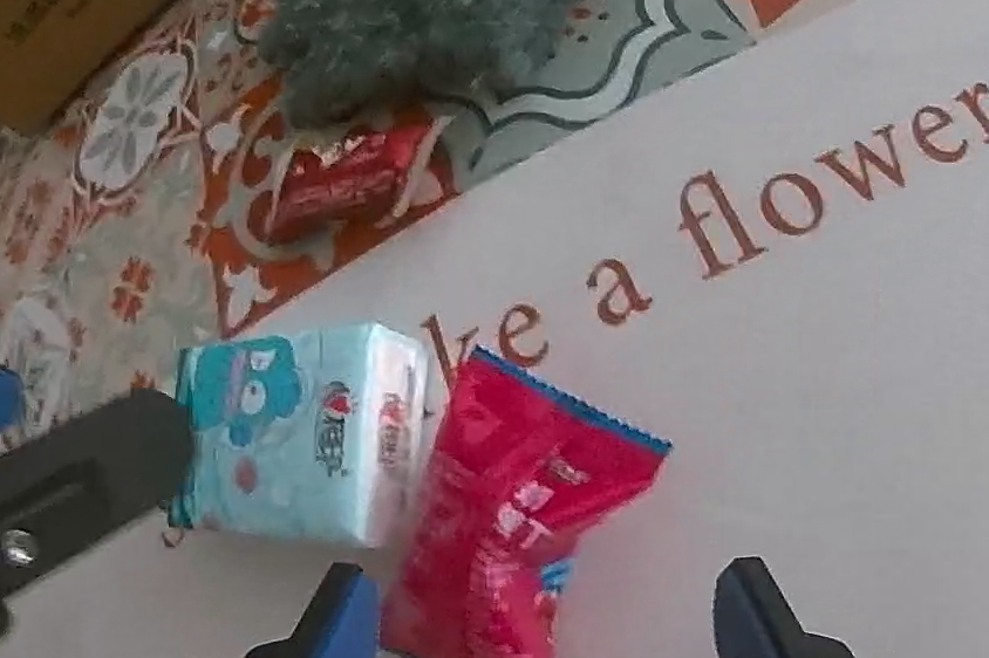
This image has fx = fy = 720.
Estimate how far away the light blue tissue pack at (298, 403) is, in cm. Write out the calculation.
Real span ~ 4.9 cm
Opposite edges: (285, 537), (306, 331)
Span in the image = sqrt((306 - 285)**2 + (537 - 331)**2) = 207 px
Depth = focal length * real span / span in the image = 720 * 4.9 / 207 = 17.0 cm
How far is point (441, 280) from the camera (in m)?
0.190
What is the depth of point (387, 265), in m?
0.198
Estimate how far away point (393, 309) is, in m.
0.194
